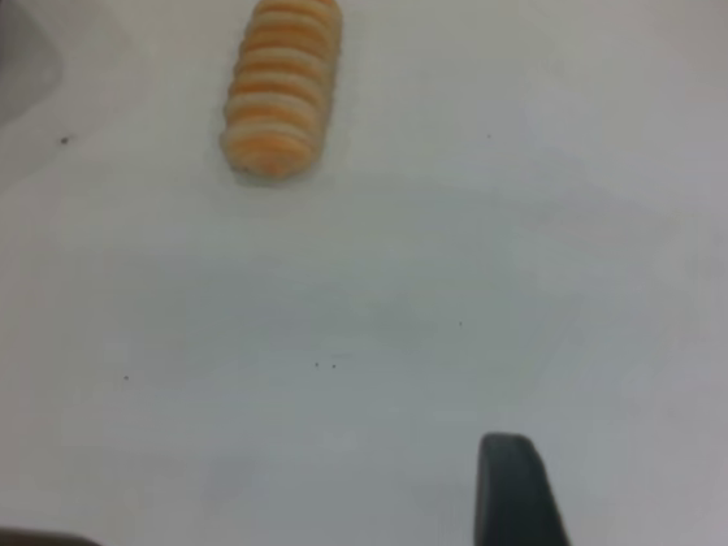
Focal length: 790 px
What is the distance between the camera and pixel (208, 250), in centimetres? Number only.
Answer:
48.0
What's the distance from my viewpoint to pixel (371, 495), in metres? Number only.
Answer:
0.414
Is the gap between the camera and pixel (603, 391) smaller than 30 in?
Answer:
yes
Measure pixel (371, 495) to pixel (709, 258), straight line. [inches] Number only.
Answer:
9.9
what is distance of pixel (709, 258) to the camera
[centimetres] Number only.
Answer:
48.9
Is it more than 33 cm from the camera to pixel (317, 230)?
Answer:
yes
